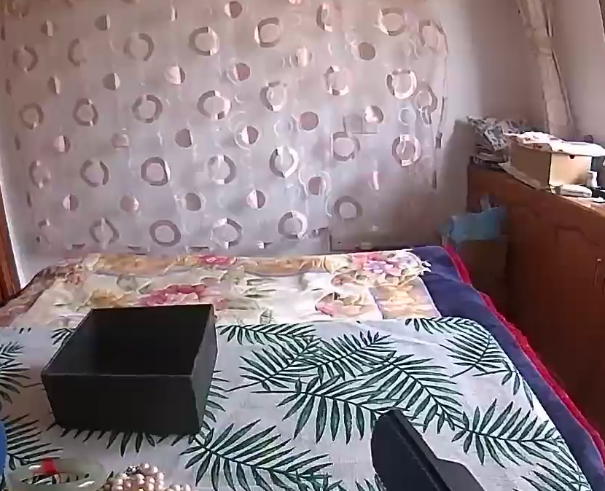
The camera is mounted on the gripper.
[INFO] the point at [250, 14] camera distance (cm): 197
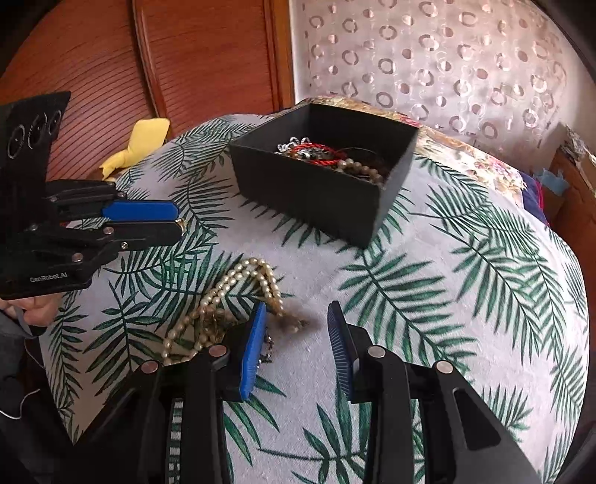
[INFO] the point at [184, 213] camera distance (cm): 20
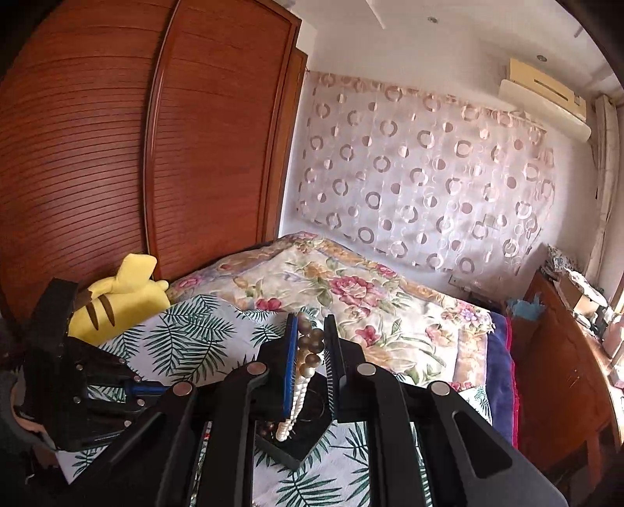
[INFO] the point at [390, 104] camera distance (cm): 159
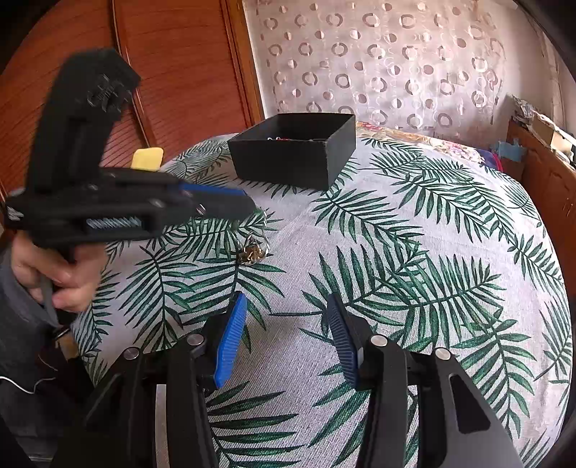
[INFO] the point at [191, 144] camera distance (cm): 98
